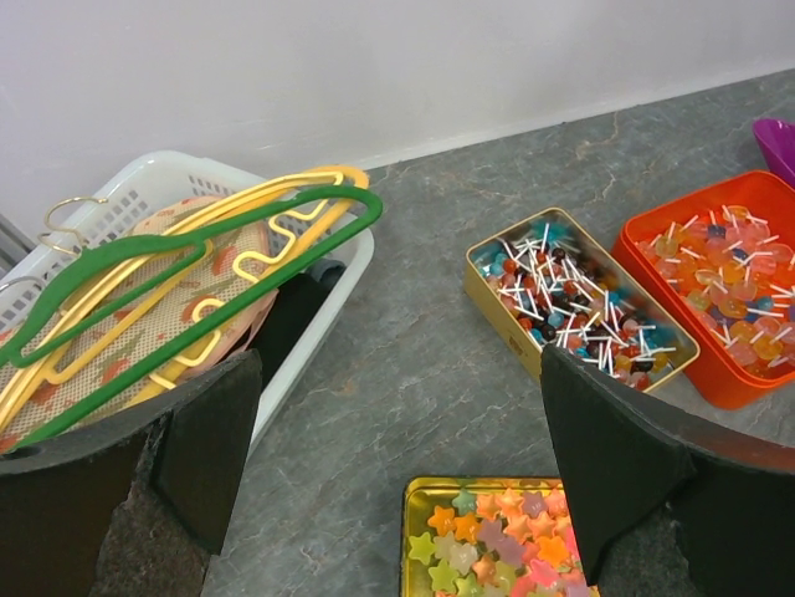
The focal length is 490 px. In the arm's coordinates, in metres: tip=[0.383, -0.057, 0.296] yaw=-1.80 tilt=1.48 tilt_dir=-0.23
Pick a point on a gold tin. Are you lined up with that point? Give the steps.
Gold tin: pixel (426, 491)
Spot straight below the gripper: (425, 525)
Offset right in the picture ≈ 0.001 m
Offset up in the picture ≈ 0.025 m
Picture right, in the arm's axes = (cos(yaw), sin(yaw)) = (cos(-1.80), sin(-1.80)) = (-0.227, -0.974)
Picture up, in the arm's axes = (-sin(yaw), cos(yaw)) = (0.974, -0.227)
Move = offset right × picture right + offset up × picture up = 0.001 × (-0.227, -0.974) + 0.025 × (0.974, -0.227) = (0.024, -0.007) m
New position = tip + move = (0.383, -0.057) + (0.024, -0.007) = (0.407, -0.064) m
Distance to move = √(0.024² + (-0.007)²) = 0.025 m
Lined up (within 0.02 m)? 0.025 ≥ 0.02, so no
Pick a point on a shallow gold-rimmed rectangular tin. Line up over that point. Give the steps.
Shallow gold-rimmed rectangular tin: pixel (476, 285)
Spot straight below the gripper: (425, 525)
Offset right in the picture ≈ 0.054 m
Offset up in the picture ≈ 0.204 m
Picture right, in the arm's axes = (cos(yaw), sin(yaw)) = (cos(-1.80), sin(-1.80)) = (-0.227, -0.974)
Picture up, in the arm's axes = (-sin(yaw), cos(yaw)) = (0.974, -0.227)
Move = offset right × picture right + offset up × picture up = 0.054 × (-0.227, -0.974) + 0.204 × (0.974, -0.227) = (0.186, -0.099) m
New position = tip + move = (0.383, -0.057) + (0.186, -0.099) = (0.569, -0.156) m
Distance to move = √(0.186² + (-0.099)²) = 0.211 m
Lined up already (within 0.02 m)? 0.211 ≥ 0.02, so no
